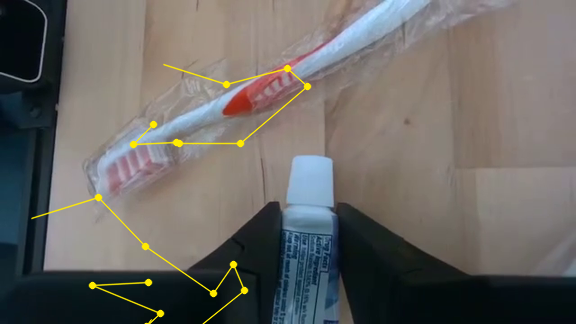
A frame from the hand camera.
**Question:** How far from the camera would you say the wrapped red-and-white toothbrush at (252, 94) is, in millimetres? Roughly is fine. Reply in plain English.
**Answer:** In camera coordinates, the wrapped red-and-white toothbrush at (252, 94) has a depth of 114 millimetres.

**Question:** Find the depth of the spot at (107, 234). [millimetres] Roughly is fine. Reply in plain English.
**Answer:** Relative to the camera, the spot at (107, 234) sits at a depth of 134 millimetres.

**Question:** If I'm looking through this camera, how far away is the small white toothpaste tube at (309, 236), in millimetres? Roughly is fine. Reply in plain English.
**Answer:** Along the camera's viewing axis, the small white toothpaste tube at (309, 236) is 83 millimetres out.

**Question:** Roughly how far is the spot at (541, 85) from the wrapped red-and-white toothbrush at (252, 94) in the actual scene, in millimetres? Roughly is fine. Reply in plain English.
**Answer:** A straight line from the spot at (541, 85) to the wrapped red-and-white toothbrush at (252, 94) would be 98 millimetres long.

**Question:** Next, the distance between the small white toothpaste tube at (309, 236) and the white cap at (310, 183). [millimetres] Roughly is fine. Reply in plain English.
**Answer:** Going straight from the small white toothpaste tube at (309, 236) to the white cap at (310, 183) covers 17 millimetres.

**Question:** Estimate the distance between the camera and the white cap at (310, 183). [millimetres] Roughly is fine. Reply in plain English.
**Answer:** The white cap at (310, 183) is at a depth of 91 millimetres.

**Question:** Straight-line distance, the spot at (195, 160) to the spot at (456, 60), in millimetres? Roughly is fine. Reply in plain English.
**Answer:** The segment joining the spot at (195, 160) and the spot at (456, 60) has a length of 106 millimetres.

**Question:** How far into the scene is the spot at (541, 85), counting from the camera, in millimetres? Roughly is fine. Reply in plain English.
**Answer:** As far as I can tell, the spot at (541, 85) is 93 millimetres from the camera.

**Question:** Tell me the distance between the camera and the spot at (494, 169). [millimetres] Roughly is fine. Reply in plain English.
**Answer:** The spot at (494, 169) appears at a camera distance of 94 millimetres.

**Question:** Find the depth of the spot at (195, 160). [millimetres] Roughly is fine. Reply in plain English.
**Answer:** The estimated depth of the spot at (195, 160) from the camera is 124 millimetres.

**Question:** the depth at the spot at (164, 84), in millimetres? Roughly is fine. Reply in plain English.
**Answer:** The distance from the camera to the spot at (164, 84) is 132 millimetres.

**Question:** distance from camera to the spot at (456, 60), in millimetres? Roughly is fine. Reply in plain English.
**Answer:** The spot at (456, 60) lies at roughly 100 millimetres from the camera.

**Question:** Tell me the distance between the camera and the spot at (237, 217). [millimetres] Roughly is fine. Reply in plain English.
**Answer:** The depth of the spot at (237, 217) is 117 millimetres.

